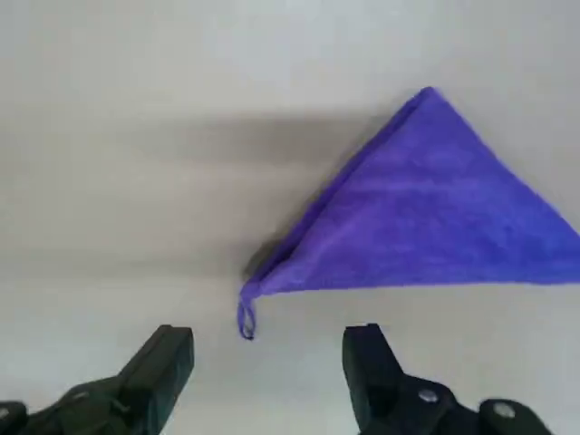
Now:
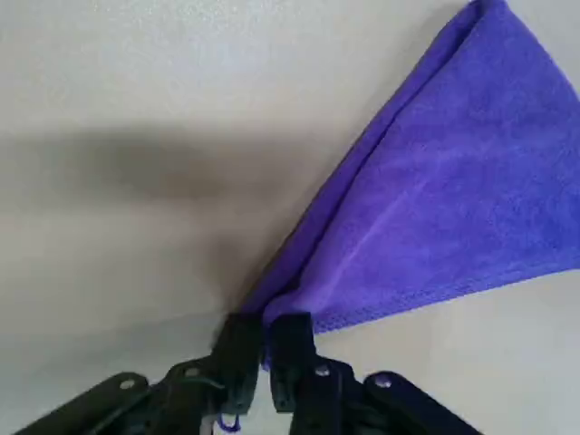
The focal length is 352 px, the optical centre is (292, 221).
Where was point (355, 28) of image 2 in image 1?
[338, 105]
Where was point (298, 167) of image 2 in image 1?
[301, 185]
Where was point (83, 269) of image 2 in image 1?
[178, 230]
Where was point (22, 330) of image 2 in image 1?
[146, 258]
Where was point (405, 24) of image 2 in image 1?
[372, 102]
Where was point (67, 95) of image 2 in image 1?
[177, 140]
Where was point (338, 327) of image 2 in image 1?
[322, 287]
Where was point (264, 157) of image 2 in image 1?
[280, 177]
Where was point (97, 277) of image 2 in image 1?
[184, 235]
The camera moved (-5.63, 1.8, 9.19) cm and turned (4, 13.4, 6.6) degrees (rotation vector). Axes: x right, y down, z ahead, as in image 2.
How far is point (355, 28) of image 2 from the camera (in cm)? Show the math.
Same point in image 1: (338, 105)
Lens distortion: small
Corrected for the turn = (338, 105) rotated by (-4, -13.4, -6.6) degrees = (243, 132)
Parallax in x = 243 - 355 = -112 px
Pixels from centre = 243 - 292 = -49 px
Depth = (focal length · move right - pixels from centre · move ahead) / parallax = (352 · (-5.63) - (-49) · 9.19) / (-112) = (-1981.76 - (-450.31)) / (-112) = -1531.45 / (-112) = 13.7 cm
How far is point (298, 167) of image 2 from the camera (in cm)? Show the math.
Same point in image 1: (301, 185)
Lens distortion: small
Corrected for the turn = (301, 185) rotated by (-4, -13.4, -6.6) degrees = (215, 213)
Parallax in x = 215 - 298 = -83 px
Pixels from centre = 215 - 292 = -77 px
Depth = (focal length · move right - pixels from centre · move ahead) / parallax = (352 · (-5.63) - (-77) · 9.19) / (-83) = (-1981.76 - (-707.63)) / (-83) = -1274.13 / (-83) = 15.4 cm
